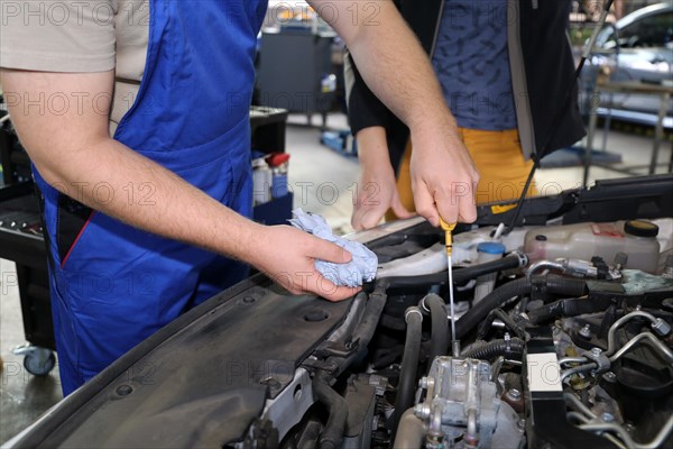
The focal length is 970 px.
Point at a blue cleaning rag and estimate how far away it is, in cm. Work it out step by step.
Pixel: (356, 248)
Edge pixels: (293, 210), (368, 281)
Apparent size = √((368 − 293)² + (281 − 210)²) = 103 px
Real size ≈ 16.2 cm
Depth = focal length × real size ÷ apparent size = 970 × 16.2 ÷ 103 = 152.6 cm
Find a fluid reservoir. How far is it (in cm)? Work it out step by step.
Pixel: (597, 243)
Edge pixels: (525, 241), (658, 244)
Apparent size = √((658 − 525)² + (244 − 241)²) = 133 px
Real size ≈ 24.9 cm
Depth = focal length × real size ÷ apparent size = 970 × 24.9 ÷ 133 = 181.6 cm
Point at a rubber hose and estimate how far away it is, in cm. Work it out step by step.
Pixel: (457, 274)
Edge pixels: (389, 286), (521, 262)
Apparent size = √((521 − 389)² + (286 − 262)²) = 134 px
Real size ≈ 23.3 cm
Depth = focal length × real size ÷ apparent size = 970 × 23.3 ÷ 134 = 168.7 cm
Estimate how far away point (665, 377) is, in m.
1.38
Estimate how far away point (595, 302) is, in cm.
158.7
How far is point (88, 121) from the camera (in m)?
1.40
